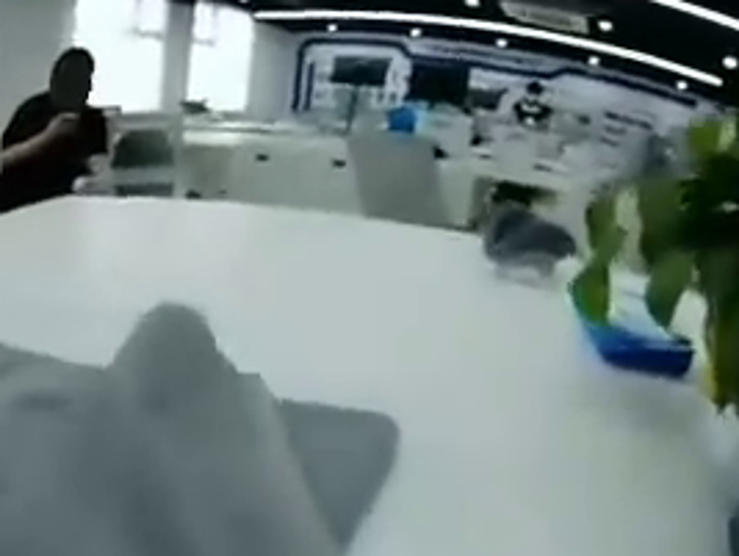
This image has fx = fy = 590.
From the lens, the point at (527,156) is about 310 centimetres away.
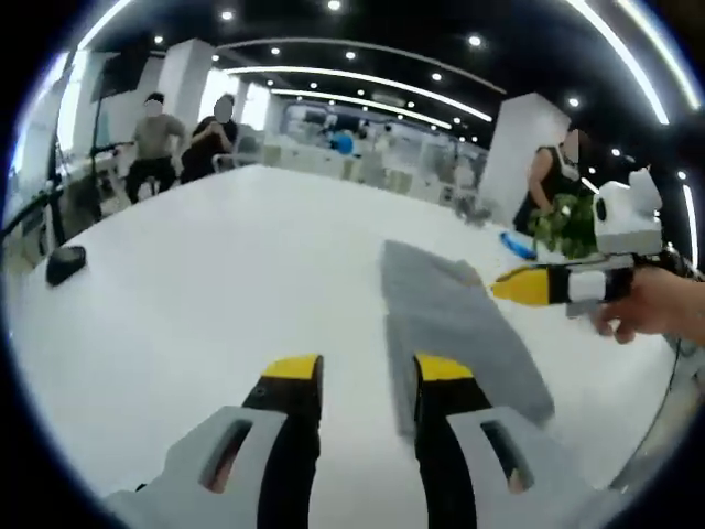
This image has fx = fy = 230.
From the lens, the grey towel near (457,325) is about 29 centimetres away.
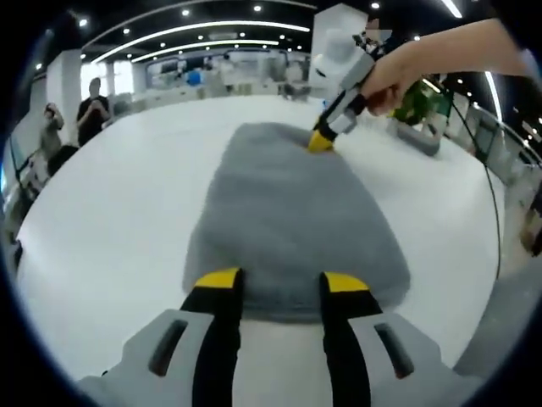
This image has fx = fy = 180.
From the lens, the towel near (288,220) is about 16 centimetres away.
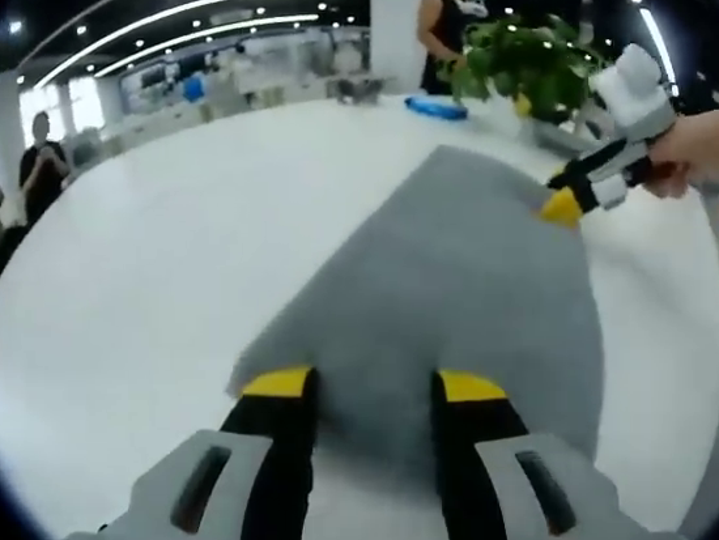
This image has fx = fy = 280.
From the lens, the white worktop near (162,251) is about 22 centimetres away.
